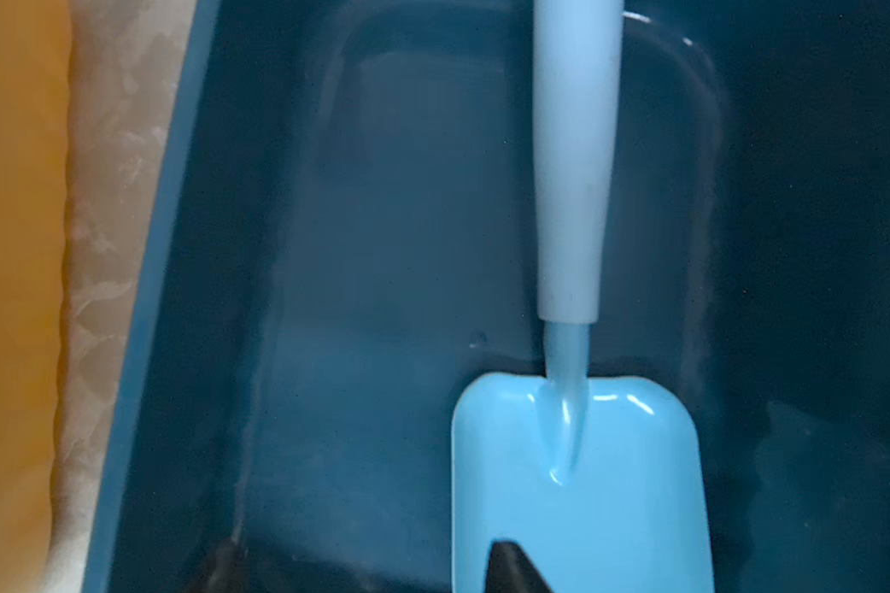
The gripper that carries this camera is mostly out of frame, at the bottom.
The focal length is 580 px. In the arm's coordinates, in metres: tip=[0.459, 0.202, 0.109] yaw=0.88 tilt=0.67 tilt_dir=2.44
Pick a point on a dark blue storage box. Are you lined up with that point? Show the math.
Dark blue storage box: at (246, 109)
Spot straight below the gripper: (363, 499)
Offset right in the picture ≈ -0.033 m
Offset up in the picture ≈ 0.098 m
Picture right, in the arm's axes = (cos(yaw), sin(yaw)) = (cos(0.88), sin(0.88)) = (0.637, 0.771)
Picture up, in the arm's axes = (-sin(yaw), cos(yaw)) = (-0.771, 0.637)
Move = offset right × picture right + offset up × picture up = -0.033 × (0.637, 0.771) + 0.098 × (-0.771, 0.637) = (-0.097, 0.037) m
Target = tip + move = (0.459, 0.202) + (-0.097, 0.037) = (0.362, 0.239) m
Length of the move = √((-0.097)² + 0.037²) = 0.104 m
Lined up (within 0.02 m)? 0.104 ≥ 0.02, so no
